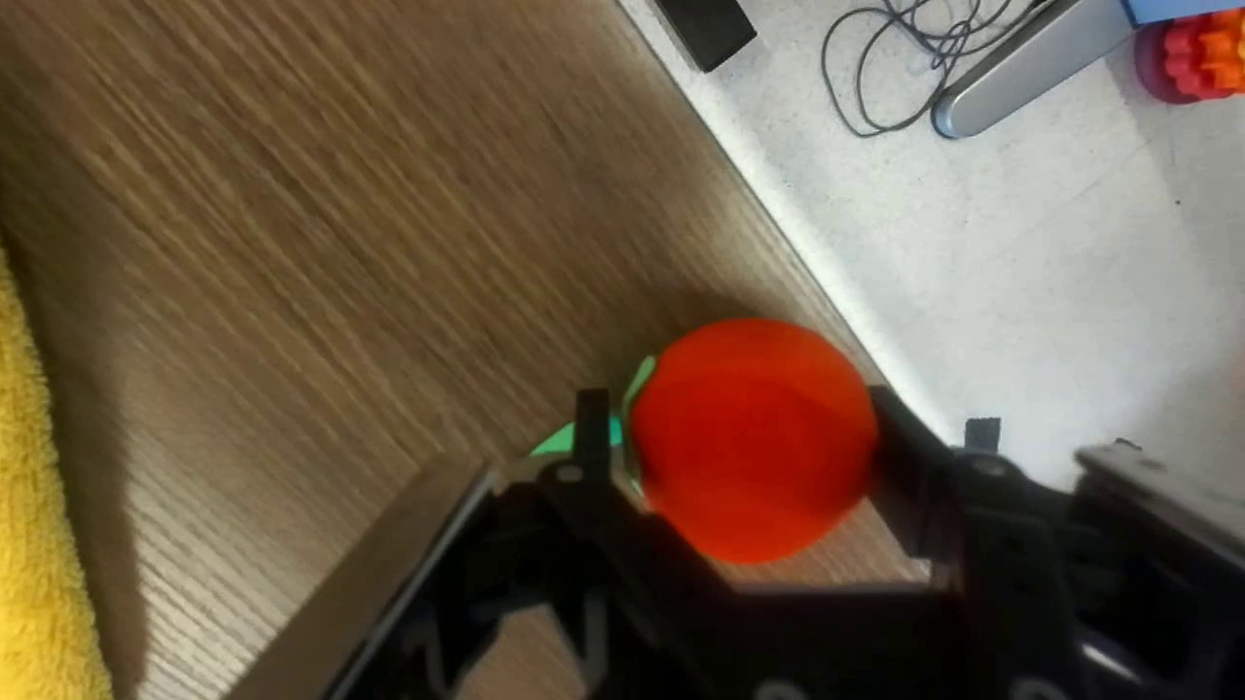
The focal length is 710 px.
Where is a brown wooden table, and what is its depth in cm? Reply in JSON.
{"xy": [388, 242], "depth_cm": 16.0}
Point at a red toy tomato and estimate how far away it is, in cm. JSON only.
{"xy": [753, 442], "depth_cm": 13.7}
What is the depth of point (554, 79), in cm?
15.4
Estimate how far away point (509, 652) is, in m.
0.194
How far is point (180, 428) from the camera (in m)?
0.167
